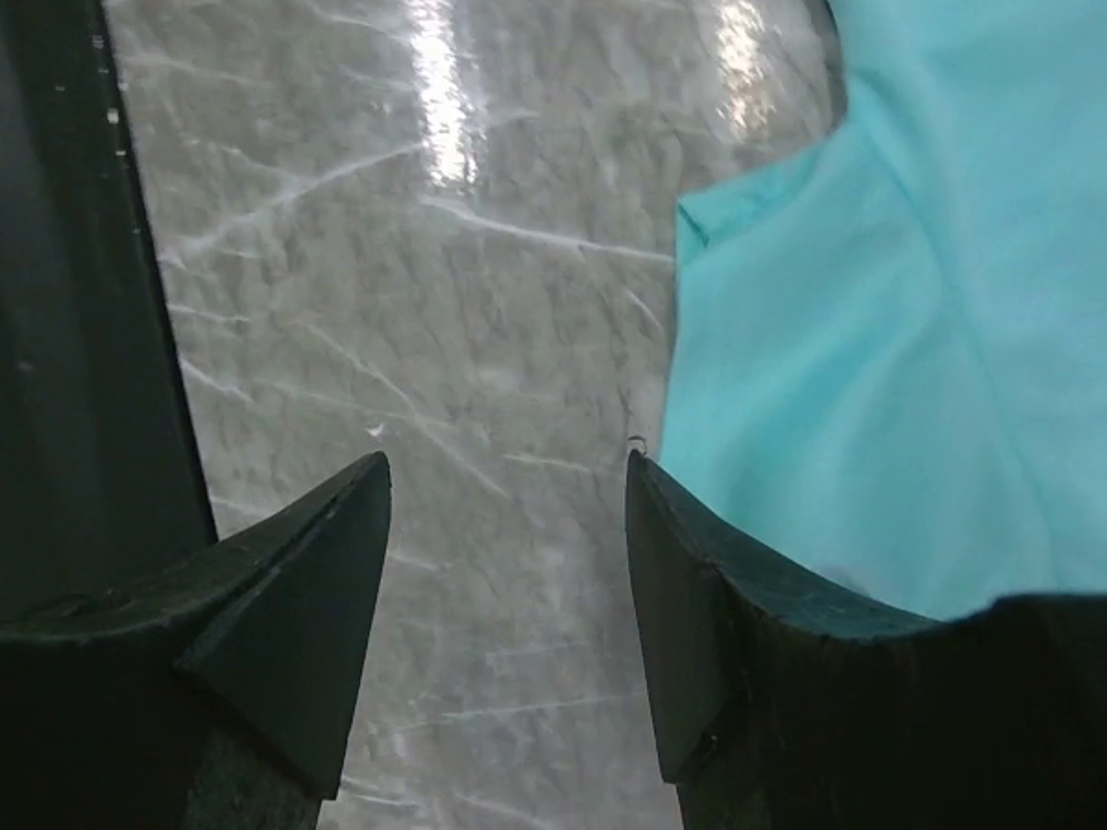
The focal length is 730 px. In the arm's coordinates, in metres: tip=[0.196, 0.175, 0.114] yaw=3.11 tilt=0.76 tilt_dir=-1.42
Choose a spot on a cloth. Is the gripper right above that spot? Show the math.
Cloth: at (888, 387)
Where the gripper would land: (567, 397)
Offset right in the picture ≈ 0.103 m
Offset up in the picture ≈ 0.006 m
Picture right, in the arm's axes = (cos(yaw), sin(yaw)) = (cos(3.11), sin(3.11)) = (-1.000, 0.032)
Picture up, in the arm's axes = (-sin(yaw), cos(yaw)) = (-0.032, -1.000)
Move = offset right * picture right + offset up * picture up = 0.103 * (-1.000, 0.032) + 0.006 * (-0.032, -1.000) = (-0.103, -0.003) m
New position = tip + move = (0.196, 0.175) + (-0.103, -0.003) = (0.093, 0.172) m
Length of the move = sqrt((-0.103)^2 + (-0.003)^2) = 0.103 m
Lined up (within 0.02 m)? 0.103 >= 0.02, so no
